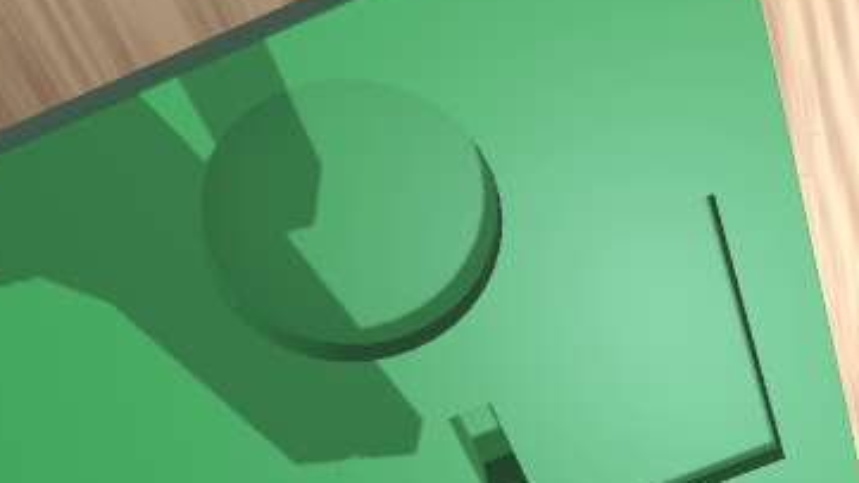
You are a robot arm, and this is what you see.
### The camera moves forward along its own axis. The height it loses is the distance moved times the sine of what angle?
Approximately 66 deg.

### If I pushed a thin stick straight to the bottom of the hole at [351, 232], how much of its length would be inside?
Approximately 0.6 cm.

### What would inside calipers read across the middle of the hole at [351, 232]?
Approximately 4.9 cm.

